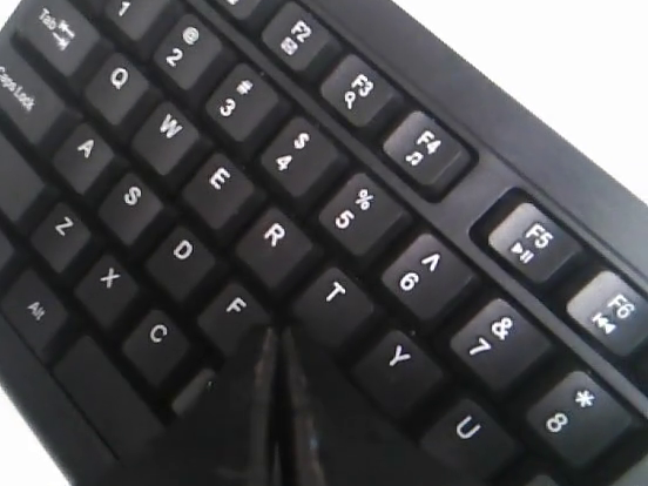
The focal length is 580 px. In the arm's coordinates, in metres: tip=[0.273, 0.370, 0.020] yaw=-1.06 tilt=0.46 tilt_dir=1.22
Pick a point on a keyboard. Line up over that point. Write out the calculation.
Keyboard: at (174, 164)
Going straight down, the gripper lands at: (294, 384)
Offset right in the image: about -0.033 m
Offset up in the image: about 0.050 m
Image right, in the arm's axes = (cos(yaw), sin(yaw)) = (cos(-1.06), sin(-1.06)) = (0.489, -0.872)
Image up, in the arm's axes = (-sin(yaw), cos(yaw)) = (0.872, 0.489)
Move = offset right * image right + offset up * image up = -0.033 * (0.489, -0.872) + 0.050 * (0.872, 0.489) = (0.027, 0.053) m
New position = tip + move = (0.273, 0.370) + (0.027, 0.053) = (0.300, 0.423) m
Length of the move = sqrt(0.027^2 + 0.053^2) = 0.059 m
Already lined up (within 0.02 m)? 0.059 >= 0.02, so no
